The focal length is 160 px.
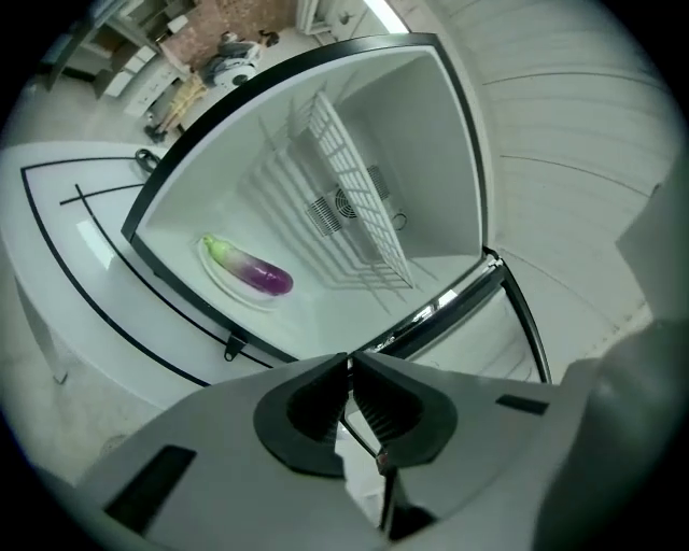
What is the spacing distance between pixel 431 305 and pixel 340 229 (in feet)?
0.860

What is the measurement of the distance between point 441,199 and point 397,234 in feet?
0.544

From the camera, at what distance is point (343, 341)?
1.055 ft

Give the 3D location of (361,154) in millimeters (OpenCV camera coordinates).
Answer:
(30, -264, 312)

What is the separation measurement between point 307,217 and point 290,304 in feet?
0.649

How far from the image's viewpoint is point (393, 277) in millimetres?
367

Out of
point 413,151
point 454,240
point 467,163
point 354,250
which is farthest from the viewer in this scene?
point 354,250

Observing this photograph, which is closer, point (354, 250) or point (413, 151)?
point (413, 151)

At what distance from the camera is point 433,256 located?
13.51 inches

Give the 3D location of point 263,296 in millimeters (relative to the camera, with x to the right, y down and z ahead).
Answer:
(-148, 40, 266)

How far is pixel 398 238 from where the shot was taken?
1.419 feet

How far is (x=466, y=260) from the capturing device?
291 millimetres

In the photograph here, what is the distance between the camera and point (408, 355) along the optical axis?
9.80 inches

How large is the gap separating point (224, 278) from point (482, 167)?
1.389 ft

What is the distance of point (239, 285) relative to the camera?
0.734 feet

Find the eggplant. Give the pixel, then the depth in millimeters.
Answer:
[259, 276], 242 millimeters

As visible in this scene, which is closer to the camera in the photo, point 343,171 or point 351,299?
point 343,171

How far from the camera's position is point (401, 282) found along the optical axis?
1.137 ft
